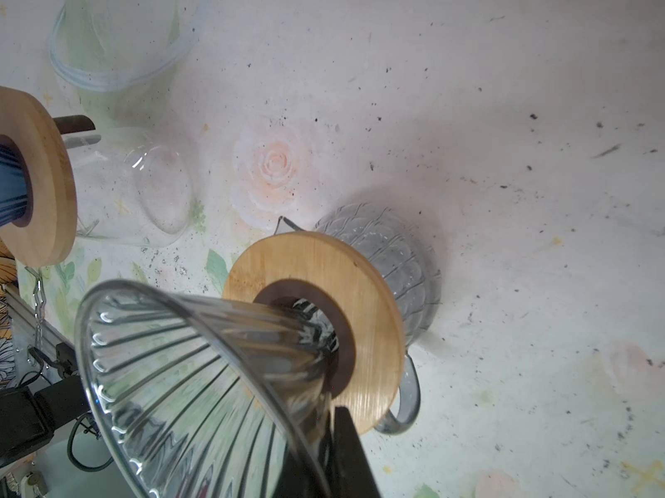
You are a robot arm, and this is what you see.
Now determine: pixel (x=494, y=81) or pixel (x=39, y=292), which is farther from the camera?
pixel (x=39, y=292)
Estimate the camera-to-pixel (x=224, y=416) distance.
roughly 0.125 meters
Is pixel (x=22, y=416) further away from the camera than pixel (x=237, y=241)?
yes
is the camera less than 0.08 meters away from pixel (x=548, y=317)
no
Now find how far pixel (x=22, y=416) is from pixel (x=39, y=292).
roughly 0.234 meters
